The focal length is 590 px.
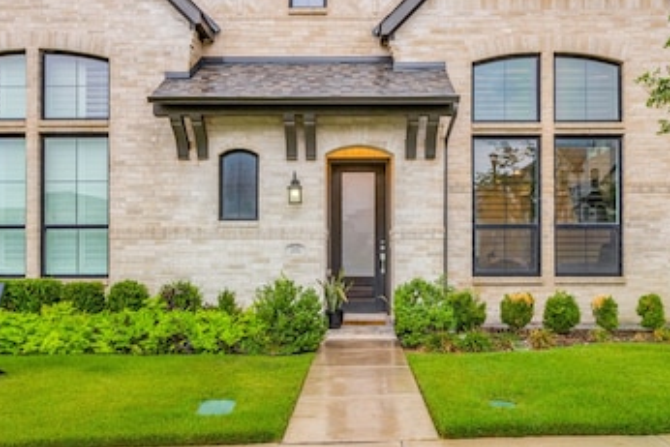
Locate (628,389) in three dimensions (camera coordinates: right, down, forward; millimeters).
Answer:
(3049, 1735, 6051)

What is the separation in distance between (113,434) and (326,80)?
7148 mm

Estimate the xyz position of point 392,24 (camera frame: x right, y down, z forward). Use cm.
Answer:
(101, -350, 1054)

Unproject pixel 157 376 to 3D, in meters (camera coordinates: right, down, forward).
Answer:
(-2.13, 1.85, 7.08)

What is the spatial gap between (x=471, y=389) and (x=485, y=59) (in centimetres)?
666

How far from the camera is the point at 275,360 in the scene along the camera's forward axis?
8051 mm

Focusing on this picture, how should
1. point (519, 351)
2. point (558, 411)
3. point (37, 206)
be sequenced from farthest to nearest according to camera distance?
1. point (37, 206)
2. point (519, 351)
3. point (558, 411)

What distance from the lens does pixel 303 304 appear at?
8.83 m

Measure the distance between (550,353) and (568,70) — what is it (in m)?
5.48

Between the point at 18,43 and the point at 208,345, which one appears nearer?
the point at 208,345

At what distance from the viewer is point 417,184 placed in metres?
10.3

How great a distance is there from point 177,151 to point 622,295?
27.0 ft

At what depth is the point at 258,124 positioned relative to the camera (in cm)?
1034

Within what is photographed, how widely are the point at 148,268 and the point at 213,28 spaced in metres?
4.67

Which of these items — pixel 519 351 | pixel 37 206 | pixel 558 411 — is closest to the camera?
pixel 558 411

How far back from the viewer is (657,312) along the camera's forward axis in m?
9.91

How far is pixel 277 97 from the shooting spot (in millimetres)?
9607

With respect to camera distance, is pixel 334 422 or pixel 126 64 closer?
pixel 334 422

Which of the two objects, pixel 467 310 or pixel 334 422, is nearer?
pixel 334 422

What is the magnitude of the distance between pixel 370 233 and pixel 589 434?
7206 mm

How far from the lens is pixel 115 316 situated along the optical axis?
9.02 meters

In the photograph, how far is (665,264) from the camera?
1037cm

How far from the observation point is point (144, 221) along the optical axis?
10299 millimetres
